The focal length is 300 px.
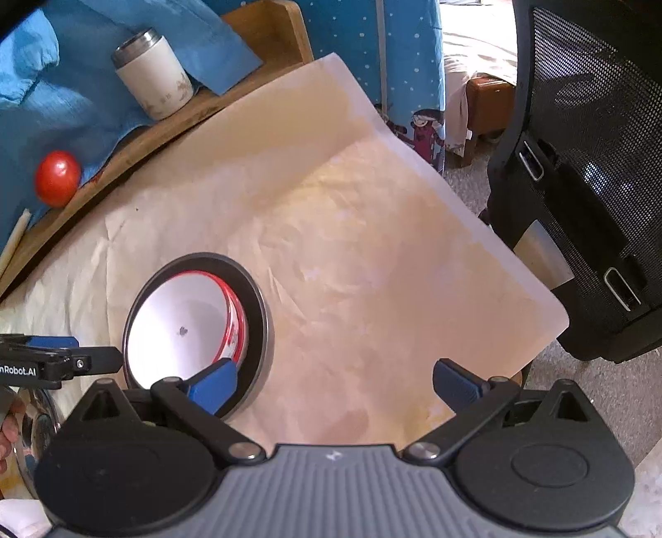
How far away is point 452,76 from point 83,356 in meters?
1.20

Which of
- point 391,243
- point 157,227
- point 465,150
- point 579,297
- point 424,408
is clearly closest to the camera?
point 424,408

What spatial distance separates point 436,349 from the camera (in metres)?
0.20

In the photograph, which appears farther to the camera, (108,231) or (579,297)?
(579,297)

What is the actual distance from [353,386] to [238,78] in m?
0.34

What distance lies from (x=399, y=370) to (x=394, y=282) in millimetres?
66

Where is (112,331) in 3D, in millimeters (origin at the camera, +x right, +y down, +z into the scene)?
(-238, 56, 263)

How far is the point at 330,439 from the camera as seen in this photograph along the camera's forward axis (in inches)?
7.42

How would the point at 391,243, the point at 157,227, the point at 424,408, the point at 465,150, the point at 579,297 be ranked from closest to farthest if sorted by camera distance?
the point at 424,408 < the point at 391,243 < the point at 157,227 < the point at 579,297 < the point at 465,150

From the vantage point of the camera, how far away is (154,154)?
1.026 feet

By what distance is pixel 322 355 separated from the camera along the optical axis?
0.711ft

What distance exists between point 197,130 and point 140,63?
112 millimetres

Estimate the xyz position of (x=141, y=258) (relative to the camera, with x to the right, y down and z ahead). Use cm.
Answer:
(-21.7, -2.3, 29.6)

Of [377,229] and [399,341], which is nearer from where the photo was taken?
[399,341]

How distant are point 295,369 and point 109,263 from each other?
27.7cm

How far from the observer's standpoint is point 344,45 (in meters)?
0.35

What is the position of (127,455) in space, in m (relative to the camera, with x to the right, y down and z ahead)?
(-0.042, 0.035, 0.043)

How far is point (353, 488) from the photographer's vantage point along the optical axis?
0.04 m

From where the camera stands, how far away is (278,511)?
1.50 inches

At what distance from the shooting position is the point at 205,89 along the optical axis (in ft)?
0.97

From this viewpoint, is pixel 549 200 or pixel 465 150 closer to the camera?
pixel 549 200

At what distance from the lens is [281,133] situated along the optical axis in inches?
12.03

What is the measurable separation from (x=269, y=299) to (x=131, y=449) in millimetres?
200
